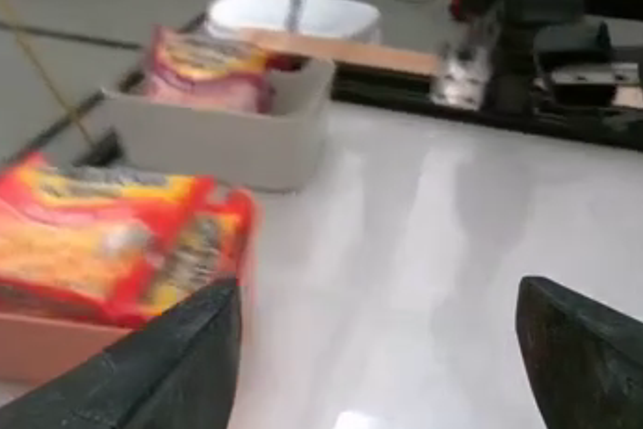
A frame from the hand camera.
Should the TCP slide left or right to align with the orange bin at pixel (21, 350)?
left
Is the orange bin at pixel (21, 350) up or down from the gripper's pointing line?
down
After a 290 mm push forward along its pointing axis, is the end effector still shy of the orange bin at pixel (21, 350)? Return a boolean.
false
